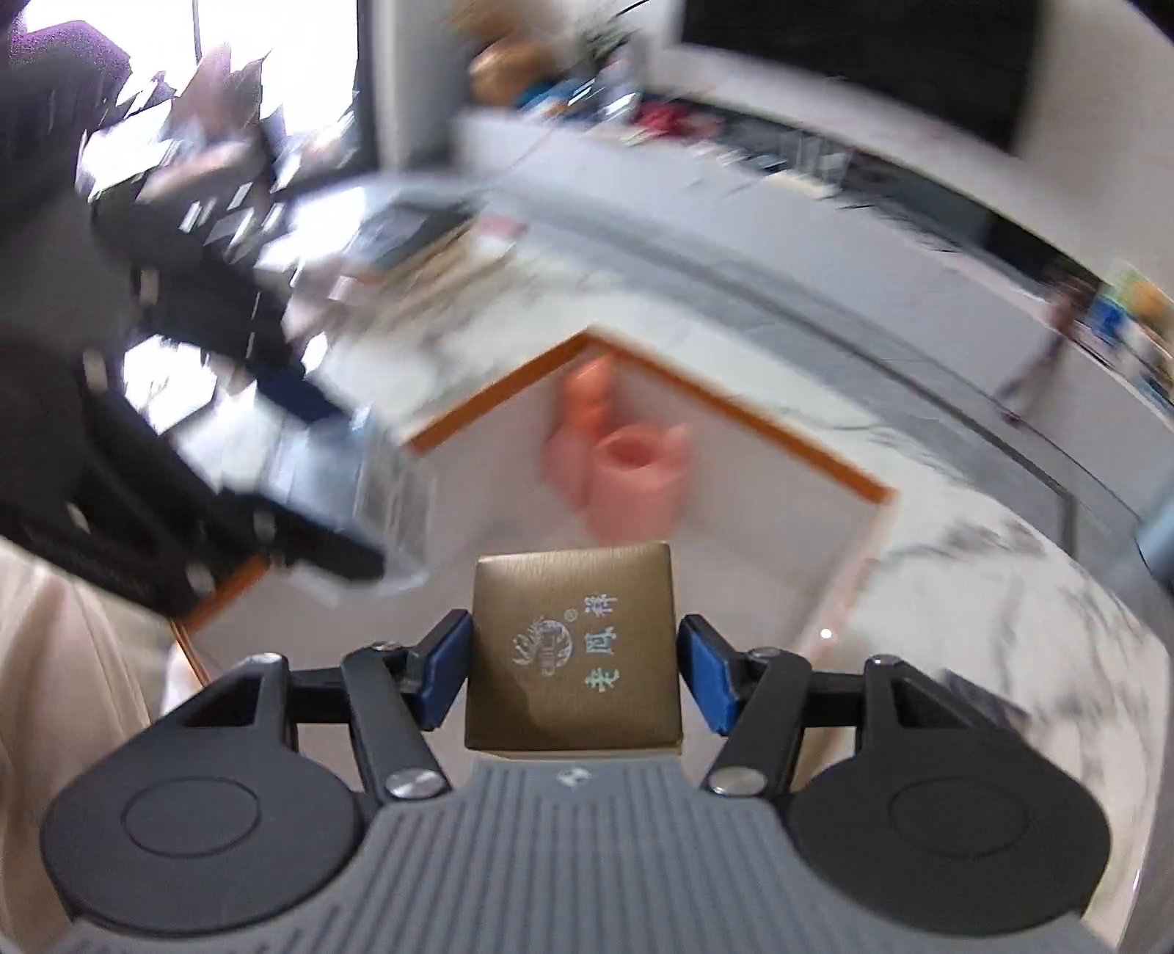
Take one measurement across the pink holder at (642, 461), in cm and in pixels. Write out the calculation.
Physical span ≈ 6.0 cm
Opposite edges: (589, 480), (684, 488)
Span in the image = sqrt((684 - 589)^2 + (488 - 480)^2) = 95 px
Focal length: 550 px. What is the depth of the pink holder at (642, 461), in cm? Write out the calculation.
Distance from the camera = focal length * physical span / span in the image = 550 * 6.0 / 95 = 34.7 cm
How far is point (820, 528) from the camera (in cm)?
31.5
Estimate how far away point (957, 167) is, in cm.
112.1
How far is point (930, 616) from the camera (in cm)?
34.4
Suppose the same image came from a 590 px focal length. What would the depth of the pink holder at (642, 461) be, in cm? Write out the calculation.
Distance from the camera = focal length * physical span / span in the image = 590 * 6.0 / 95 = 37.3 cm
